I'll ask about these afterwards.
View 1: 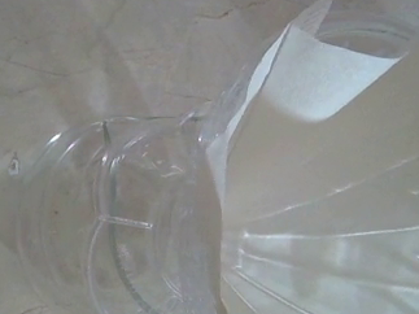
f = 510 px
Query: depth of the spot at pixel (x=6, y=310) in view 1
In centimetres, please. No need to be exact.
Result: 23 cm
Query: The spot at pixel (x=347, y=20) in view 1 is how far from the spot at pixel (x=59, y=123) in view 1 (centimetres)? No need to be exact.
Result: 22 cm
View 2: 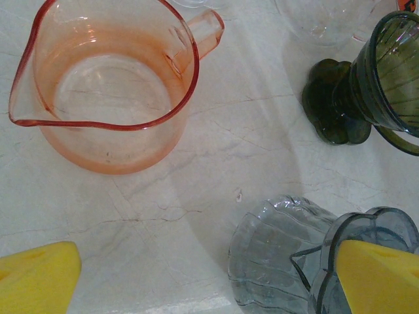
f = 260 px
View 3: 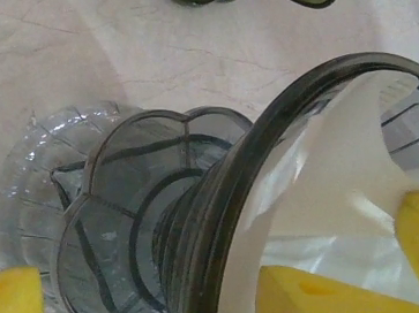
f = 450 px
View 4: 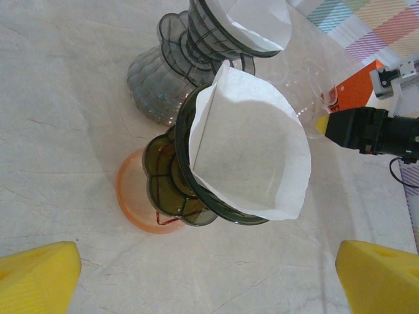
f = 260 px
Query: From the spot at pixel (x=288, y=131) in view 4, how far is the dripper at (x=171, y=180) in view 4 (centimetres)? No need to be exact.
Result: 10 cm
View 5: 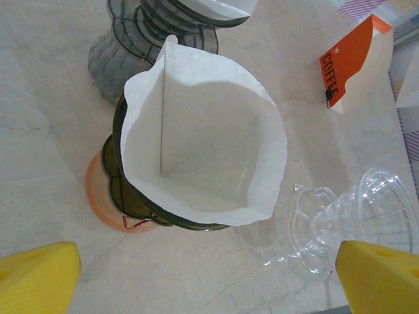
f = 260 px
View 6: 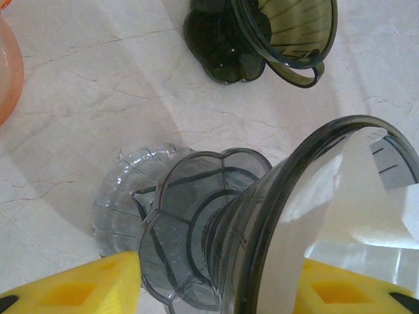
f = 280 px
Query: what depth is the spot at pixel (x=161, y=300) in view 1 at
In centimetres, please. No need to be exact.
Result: 27 cm
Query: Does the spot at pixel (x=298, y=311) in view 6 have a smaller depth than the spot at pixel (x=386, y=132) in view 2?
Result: Yes
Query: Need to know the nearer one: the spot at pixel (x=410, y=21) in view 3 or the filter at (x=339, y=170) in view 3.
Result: The filter at (x=339, y=170) in view 3
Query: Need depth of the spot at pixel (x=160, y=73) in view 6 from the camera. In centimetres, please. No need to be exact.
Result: 23 cm
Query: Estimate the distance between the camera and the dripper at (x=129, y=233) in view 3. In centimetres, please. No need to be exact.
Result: 14 cm
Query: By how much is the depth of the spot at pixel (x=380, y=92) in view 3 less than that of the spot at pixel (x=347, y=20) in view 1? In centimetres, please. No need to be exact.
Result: 27 cm
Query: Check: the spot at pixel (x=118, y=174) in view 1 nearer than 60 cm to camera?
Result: Yes
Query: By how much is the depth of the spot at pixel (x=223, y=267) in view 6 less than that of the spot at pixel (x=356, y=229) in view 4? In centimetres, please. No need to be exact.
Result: 45 cm
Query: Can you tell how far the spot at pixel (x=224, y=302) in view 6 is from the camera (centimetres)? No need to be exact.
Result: 7 cm
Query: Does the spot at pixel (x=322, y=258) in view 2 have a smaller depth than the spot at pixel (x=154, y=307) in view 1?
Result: Yes
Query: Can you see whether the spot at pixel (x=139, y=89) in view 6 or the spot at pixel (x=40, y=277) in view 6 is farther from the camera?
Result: The spot at pixel (x=139, y=89) in view 6
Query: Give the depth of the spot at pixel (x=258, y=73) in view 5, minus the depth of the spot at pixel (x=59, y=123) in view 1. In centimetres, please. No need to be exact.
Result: 20 cm
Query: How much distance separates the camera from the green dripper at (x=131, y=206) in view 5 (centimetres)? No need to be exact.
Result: 19 cm
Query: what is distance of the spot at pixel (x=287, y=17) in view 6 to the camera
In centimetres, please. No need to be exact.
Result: 25 cm
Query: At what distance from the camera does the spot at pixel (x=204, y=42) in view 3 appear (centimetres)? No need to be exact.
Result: 28 cm
